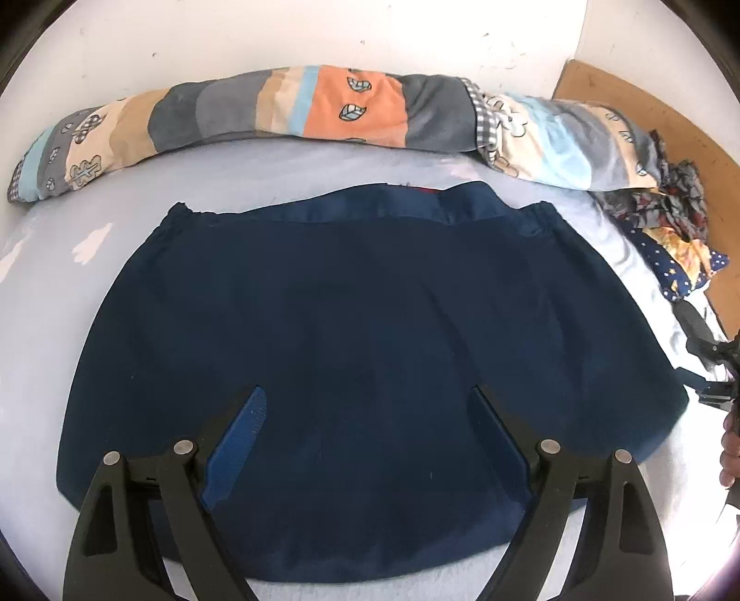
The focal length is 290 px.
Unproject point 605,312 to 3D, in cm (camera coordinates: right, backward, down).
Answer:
(24.3, -21.7, 0.3)

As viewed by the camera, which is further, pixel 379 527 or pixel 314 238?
pixel 314 238

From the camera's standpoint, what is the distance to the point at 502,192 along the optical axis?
1.330 feet

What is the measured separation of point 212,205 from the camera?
305mm

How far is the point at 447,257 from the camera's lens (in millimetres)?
226

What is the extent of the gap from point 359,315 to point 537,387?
12.6 centimetres

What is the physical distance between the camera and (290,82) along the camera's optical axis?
1.219 feet

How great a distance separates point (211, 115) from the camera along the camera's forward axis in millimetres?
355

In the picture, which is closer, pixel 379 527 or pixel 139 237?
pixel 379 527

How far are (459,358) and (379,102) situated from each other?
17.98 inches

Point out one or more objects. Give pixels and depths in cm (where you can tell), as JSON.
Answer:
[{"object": "white wall", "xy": [231, 36]}, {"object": "navy garment", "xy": [351, 333], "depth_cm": 16.7}, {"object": "patchwork bolster", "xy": [323, 110], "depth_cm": 39.2}, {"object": "pale blue bedsheet", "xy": [55, 287]}]

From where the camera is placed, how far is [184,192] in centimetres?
32.2

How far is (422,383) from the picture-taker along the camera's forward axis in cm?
15.2

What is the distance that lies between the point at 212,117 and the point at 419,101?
364mm

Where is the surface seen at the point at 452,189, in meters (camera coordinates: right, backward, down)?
(0.096, -0.292, -0.136)

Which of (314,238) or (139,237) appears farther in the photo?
(139,237)

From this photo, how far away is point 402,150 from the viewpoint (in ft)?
1.467

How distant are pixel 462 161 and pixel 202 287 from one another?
0.485 m
